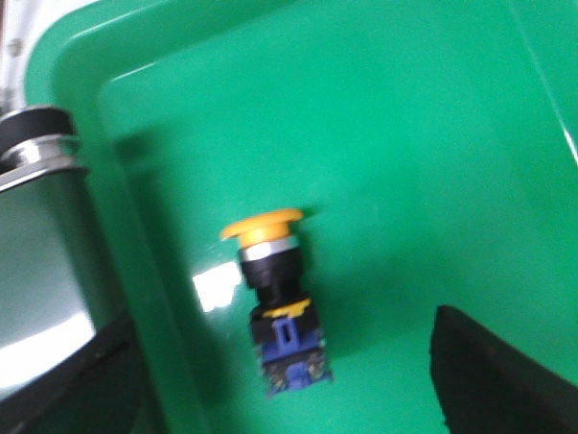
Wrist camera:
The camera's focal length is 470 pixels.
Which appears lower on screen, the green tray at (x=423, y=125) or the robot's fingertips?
the robot's fingertips
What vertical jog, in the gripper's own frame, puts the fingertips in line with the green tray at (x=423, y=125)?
up 3.0 centimeters
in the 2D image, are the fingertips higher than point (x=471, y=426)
yes
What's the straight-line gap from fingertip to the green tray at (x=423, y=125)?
about 17.0 centimeters
